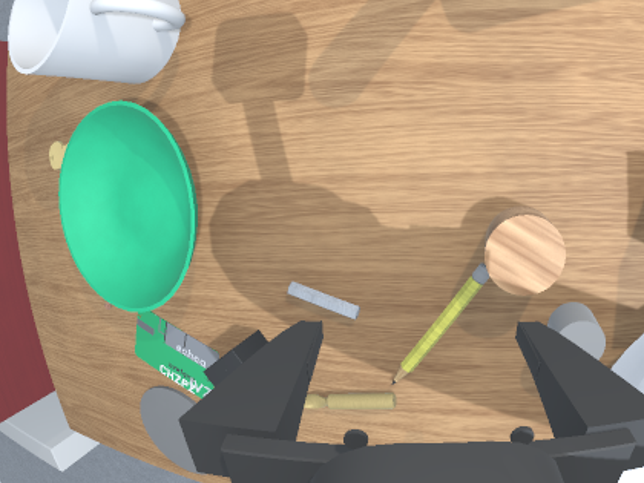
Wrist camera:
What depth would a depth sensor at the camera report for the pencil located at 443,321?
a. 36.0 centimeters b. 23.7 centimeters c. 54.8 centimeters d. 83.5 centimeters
b

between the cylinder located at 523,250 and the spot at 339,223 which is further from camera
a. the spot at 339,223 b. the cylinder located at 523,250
a

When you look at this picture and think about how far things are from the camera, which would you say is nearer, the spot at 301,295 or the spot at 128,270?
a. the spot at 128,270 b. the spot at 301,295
b

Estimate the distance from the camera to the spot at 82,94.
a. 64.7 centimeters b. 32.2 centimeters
b

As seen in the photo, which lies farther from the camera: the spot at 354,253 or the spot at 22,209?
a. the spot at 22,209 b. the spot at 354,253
a

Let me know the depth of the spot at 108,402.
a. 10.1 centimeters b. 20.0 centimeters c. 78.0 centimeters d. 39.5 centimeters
d

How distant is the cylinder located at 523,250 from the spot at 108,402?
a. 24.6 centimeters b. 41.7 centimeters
b

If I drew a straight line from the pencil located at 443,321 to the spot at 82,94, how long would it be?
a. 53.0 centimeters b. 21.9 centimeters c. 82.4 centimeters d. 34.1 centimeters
d

